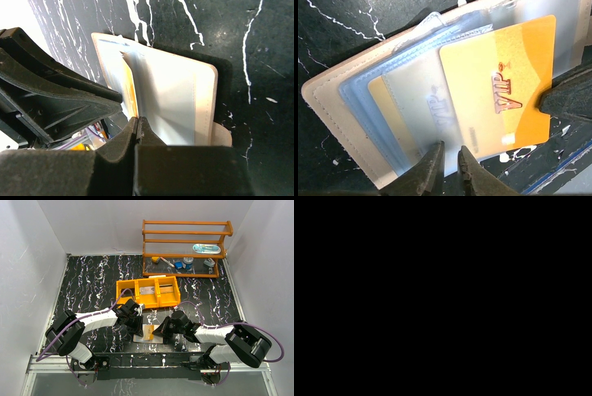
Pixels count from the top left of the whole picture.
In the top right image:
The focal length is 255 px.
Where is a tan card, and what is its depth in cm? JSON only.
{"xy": [383, 111], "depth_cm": 11.8}
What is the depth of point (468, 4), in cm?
11.5
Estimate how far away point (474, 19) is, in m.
0.117
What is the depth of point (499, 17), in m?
0.122
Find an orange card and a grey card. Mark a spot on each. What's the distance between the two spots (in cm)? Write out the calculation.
Orange card: pixel (491, 91), depth ≈ 13.5 cm
Grey card: pixel (427, 107), depth ≈ 12.8 cm
Difference across the image ≈ 3.4 cm
Depth difference = 13.5 − 12.8 = 0.7 cm
Straight-line distance = √(difference across the image² + depth difference²) = √(3.4² + 0.7²) = 3.5 cm
